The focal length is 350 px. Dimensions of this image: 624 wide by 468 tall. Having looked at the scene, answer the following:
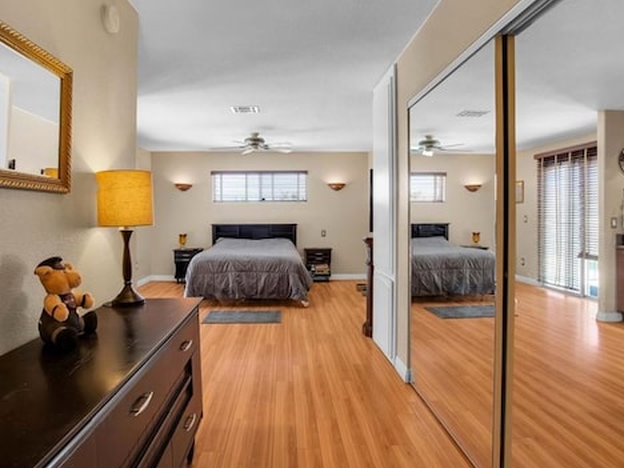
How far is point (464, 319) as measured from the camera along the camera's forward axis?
2.60m

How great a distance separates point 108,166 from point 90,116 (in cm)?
29

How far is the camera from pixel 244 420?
93.9 inches

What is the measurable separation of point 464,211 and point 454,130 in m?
0.58

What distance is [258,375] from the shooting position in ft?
10.0

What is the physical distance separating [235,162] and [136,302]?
581 cm

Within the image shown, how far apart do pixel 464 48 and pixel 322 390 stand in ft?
8.28

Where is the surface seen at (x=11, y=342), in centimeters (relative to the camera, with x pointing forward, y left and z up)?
(128, 105, -37)

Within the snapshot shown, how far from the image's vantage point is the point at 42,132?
4.63 ft

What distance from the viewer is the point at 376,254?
3.66 m

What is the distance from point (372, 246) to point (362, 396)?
1619 mm

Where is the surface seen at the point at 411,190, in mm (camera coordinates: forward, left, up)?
(2787, -795, 358)

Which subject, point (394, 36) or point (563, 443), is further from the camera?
point (394, 36)

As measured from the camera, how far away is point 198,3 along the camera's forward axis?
2165 millimetres

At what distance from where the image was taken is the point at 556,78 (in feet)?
7.10

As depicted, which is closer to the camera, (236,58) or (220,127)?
(236,58)

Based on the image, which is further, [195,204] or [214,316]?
[195,204]

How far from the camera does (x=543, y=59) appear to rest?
1.97 m

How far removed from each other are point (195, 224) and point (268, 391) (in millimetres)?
5204

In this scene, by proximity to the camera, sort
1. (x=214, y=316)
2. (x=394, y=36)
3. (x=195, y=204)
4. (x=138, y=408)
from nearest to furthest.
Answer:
1. (x=138, y=408)
2. (x=394, y=36)
3. (x=214, y=316)
4. (x=195, y=204)

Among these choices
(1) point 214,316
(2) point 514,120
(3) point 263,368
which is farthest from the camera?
(1) point 214,316

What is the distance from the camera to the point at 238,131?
555 centimetres

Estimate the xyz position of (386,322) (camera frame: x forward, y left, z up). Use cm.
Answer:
(336, -70, -82)
